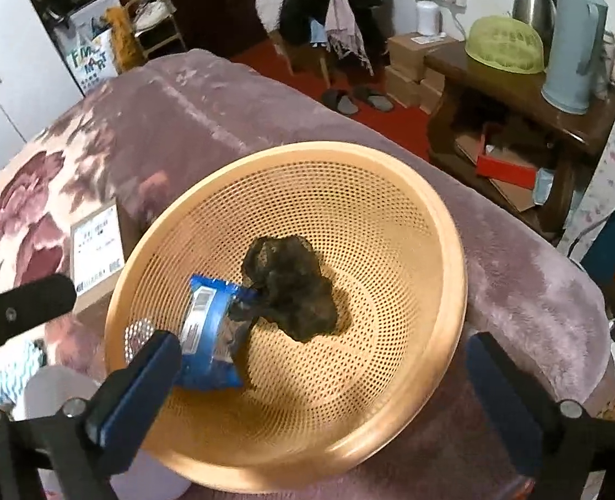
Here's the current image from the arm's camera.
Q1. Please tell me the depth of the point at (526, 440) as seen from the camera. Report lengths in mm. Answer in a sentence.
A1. From the lens, the point at (526, 440) is about 62 millimeters away.

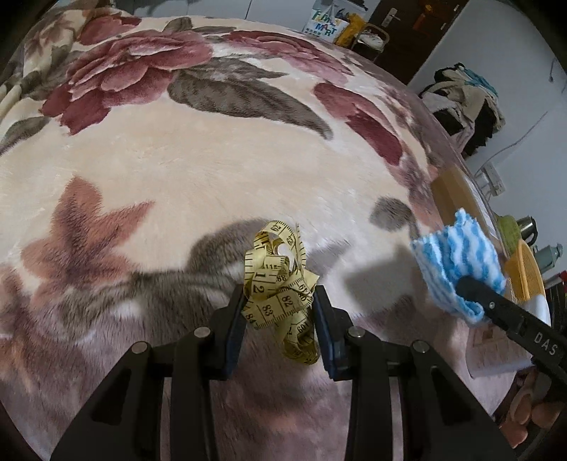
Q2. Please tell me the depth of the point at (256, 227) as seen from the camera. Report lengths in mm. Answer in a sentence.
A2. From the lens, the point at (256, 227) is about 180 millimeters away.

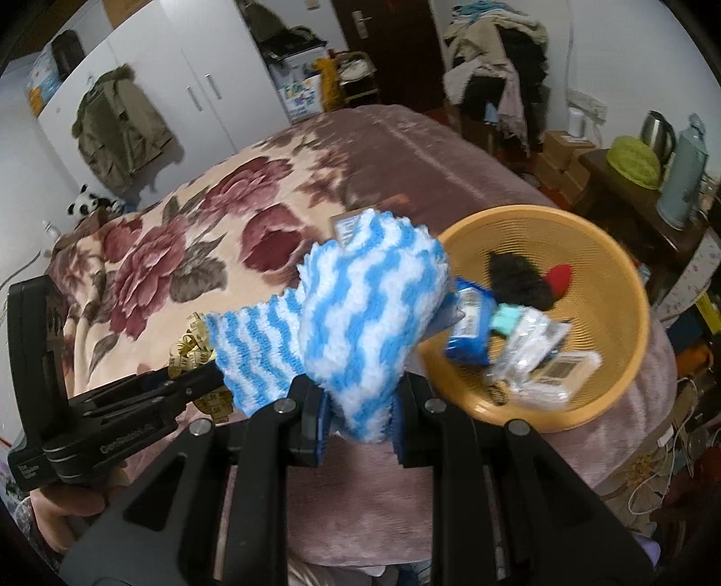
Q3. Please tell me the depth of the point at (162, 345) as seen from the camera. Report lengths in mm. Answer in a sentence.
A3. From the lens, the point at (162, 345) is about 529 millimeters away.

